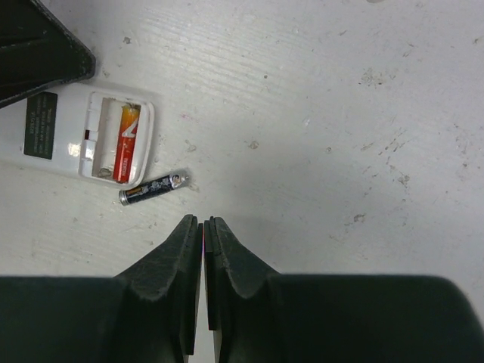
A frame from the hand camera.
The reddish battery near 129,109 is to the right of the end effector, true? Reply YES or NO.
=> NO
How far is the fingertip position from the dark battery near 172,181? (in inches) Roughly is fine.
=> roughly 2 in
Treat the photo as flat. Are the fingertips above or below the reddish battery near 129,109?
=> In the photo, the fingertips are below the reddish battery near 129,109.
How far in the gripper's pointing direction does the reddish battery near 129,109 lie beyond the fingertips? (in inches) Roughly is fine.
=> Estimated 3 in.
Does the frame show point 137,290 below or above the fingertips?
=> Point 137,290 appears below the fingertips in the frame.
